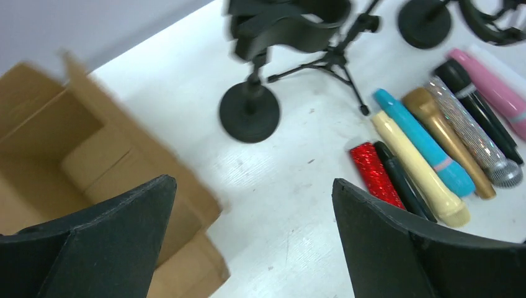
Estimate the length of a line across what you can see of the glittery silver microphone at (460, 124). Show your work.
True size ≈ 22.6 cm
Endpoints: (425, 85), (515, 185)
Apparent size = sqrt((515 - 425)^2 + (185 - 85)^2) = 135 px
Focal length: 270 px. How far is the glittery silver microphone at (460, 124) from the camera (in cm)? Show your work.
Depth = focal length * true size / apparent size = 270 * 22.6 / 135 = 45.2 cm
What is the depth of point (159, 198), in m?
0.13
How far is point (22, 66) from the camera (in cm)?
26.8
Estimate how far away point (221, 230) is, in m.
0.45
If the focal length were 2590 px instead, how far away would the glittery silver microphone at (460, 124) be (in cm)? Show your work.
Depth = focal length * true size / apparent size = 2590 * 22.6 / 135 = 433.6 cm
